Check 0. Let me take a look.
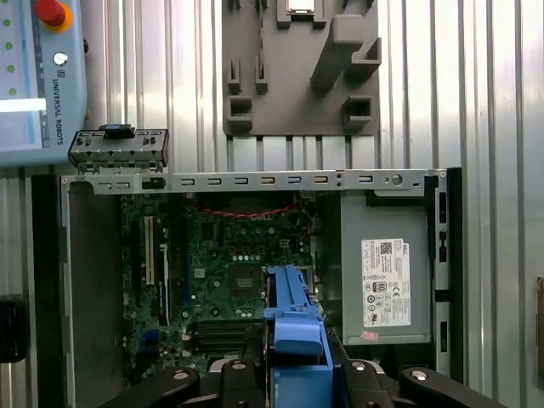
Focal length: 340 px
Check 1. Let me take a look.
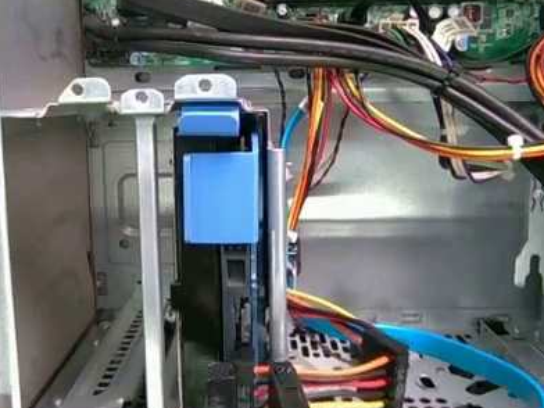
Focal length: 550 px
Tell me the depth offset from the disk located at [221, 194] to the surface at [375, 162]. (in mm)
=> 162 mm
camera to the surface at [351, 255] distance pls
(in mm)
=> 326 mm
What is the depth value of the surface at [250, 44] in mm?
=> 218 mm
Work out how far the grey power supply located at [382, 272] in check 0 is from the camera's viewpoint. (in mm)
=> 295 mm
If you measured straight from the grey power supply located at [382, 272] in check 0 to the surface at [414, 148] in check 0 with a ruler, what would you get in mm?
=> 230 mm
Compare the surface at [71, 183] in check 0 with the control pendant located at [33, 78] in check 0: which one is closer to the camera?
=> the surface at [71, 183] in check 0
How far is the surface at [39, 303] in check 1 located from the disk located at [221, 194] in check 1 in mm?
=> 116 mm
